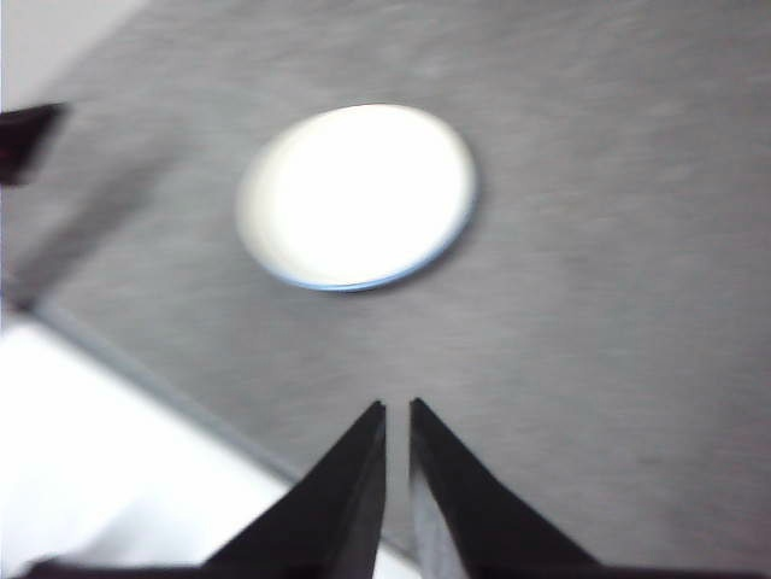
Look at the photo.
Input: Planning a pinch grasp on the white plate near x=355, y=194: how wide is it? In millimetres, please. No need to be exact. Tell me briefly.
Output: Around 246 mm, I'd say.
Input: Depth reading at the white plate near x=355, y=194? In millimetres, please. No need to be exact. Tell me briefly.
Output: 518 mm.
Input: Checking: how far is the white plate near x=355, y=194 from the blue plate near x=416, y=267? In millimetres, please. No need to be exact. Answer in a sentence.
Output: It's about 106 mm.
